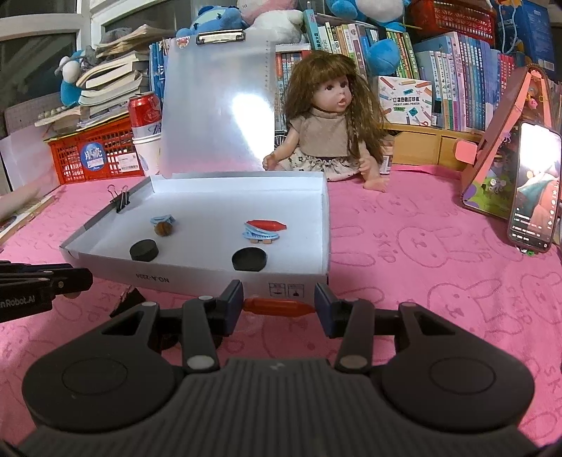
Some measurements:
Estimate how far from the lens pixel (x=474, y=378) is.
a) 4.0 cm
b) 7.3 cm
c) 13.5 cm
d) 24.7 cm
a) 4.0 cm
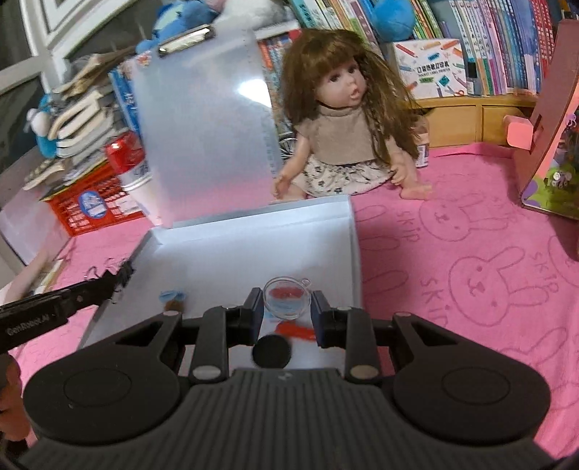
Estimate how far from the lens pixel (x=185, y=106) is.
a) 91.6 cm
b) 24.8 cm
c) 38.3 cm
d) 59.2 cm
c) 38.3 cm
